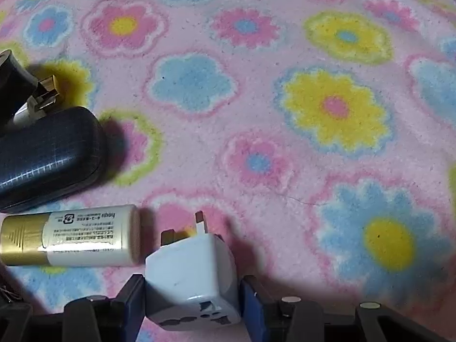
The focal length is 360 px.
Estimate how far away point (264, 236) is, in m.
0.175
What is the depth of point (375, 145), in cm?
18.1
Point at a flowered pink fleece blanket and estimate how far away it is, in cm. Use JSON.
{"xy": [330, 73], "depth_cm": 20.3}
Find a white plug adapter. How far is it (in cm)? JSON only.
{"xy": [190, 274], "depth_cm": 12.4}
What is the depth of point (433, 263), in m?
0.152
